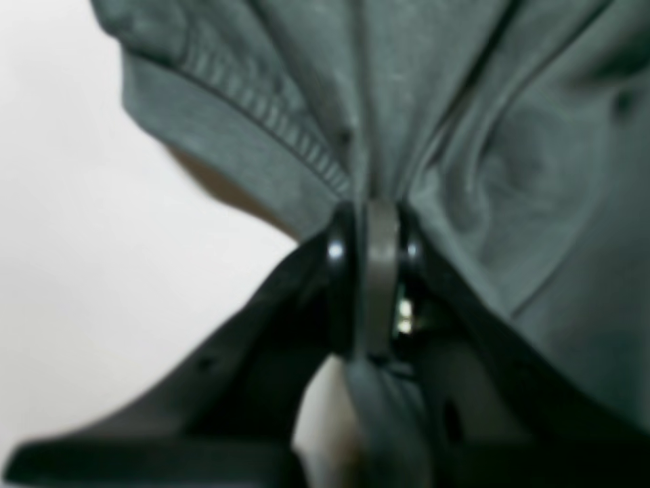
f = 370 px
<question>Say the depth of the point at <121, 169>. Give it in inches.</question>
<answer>5.3 inches</answer>
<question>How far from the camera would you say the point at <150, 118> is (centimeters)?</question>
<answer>11.9 centimeters</answer>
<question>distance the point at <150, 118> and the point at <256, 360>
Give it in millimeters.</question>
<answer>90 millimeters</answer>
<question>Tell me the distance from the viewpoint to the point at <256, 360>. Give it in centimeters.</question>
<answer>6.5 centimeters</answer>
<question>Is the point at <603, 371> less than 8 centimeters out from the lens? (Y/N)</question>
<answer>N</answer>
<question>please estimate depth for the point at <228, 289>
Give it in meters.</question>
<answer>0.136 meters</answer>
